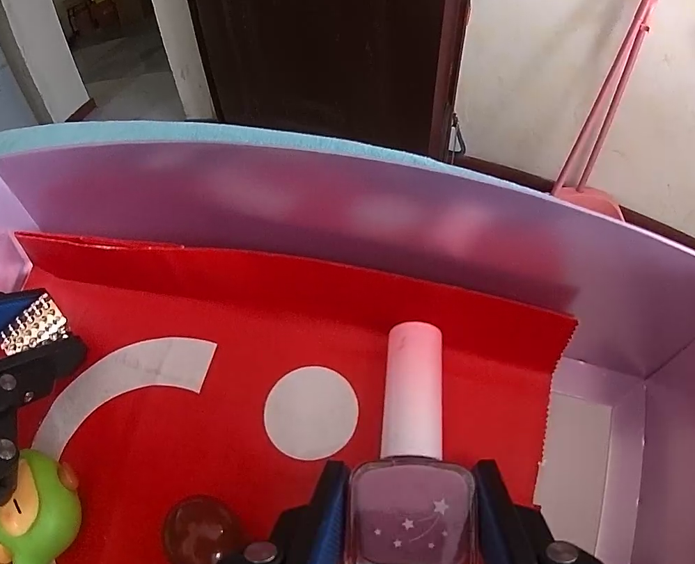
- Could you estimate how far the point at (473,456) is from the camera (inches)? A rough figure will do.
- 5 in
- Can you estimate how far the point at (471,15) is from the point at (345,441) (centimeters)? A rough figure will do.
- 105 cm
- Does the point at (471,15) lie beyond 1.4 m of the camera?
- no
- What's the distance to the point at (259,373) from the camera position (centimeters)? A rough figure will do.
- 14 cm
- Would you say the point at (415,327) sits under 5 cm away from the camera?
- no
